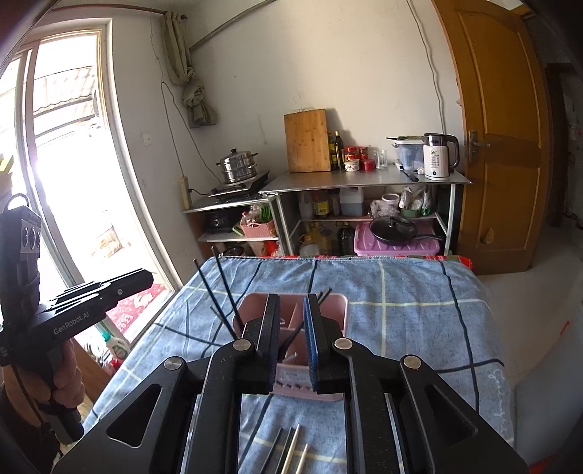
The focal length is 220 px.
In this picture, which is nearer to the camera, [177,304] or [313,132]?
[177,304]

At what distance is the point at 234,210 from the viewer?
1.56 m

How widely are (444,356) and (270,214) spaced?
1246mm

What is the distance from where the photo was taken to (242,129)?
1.57 metres

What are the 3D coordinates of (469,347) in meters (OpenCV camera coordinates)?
(0.310, 0.177, 0.263)

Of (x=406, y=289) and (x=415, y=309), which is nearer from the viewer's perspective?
(x=415, y=309)

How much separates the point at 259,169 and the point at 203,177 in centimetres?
45.9

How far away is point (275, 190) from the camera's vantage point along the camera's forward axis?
4.115 ft

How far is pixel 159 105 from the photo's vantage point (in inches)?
45.78

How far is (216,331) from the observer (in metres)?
0.44

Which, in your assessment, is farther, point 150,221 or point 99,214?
point 99,214

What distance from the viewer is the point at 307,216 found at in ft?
5.30

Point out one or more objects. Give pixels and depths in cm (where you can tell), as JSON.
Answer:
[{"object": "kettle", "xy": [437, 157], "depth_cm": 87.5}, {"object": "window", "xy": [73, 164]}, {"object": "steamer pot", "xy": [237, 170], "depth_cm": 140.2}, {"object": "wooden door", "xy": [499, 139]}, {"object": "pink utensil holder", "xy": [330, 310]}, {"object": "blue checked cloth", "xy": [401, 303], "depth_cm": 40.8}]

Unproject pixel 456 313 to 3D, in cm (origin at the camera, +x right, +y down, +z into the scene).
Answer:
(32.7, 13.4, 33.6)

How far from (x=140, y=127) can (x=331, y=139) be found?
1304 millimetres

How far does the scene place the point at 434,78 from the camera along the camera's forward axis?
93.8 cm

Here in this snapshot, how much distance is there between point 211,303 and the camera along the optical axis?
530 millimetres

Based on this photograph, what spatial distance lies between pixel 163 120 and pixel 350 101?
51.38 inches
